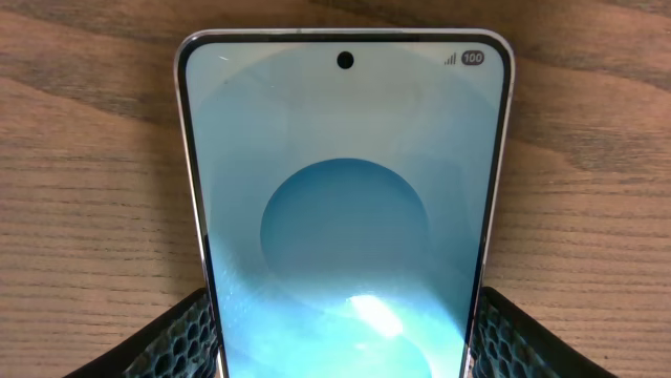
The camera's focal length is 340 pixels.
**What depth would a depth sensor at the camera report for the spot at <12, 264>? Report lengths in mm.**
90 millimeters

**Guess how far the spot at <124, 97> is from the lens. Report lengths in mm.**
77 millimeters

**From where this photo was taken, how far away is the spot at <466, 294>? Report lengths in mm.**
91 millimeters

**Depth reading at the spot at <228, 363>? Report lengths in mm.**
94 millimeters

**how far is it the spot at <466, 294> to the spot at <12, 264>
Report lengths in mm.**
122 millimeters

